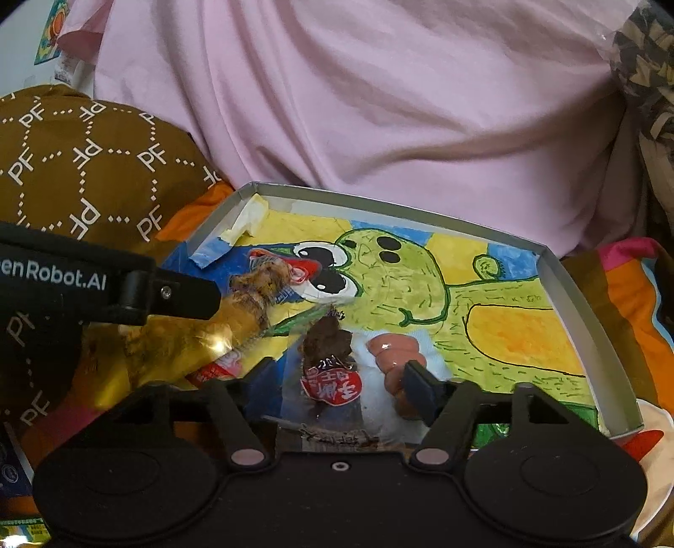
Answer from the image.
- Edge to edge, how wide is the red label at x=331, y=374? In inches, please. Leave out the unit.
= 1.1
- In this image, which is closer: the shallow grey tray at x=565, y=287 or the red label at x=331, y=374?
= red label
- how far apart the pink sausage packet at x=391, y=352 and the shallow grey tray at x=565, y=287
In inches, please. Leave out the unit.
= 8.7
- From the camera's point of view, which is nearer: the golden packet at x=189, y=337 or the pink sausage packet at x=391, y=352?
= golden packet
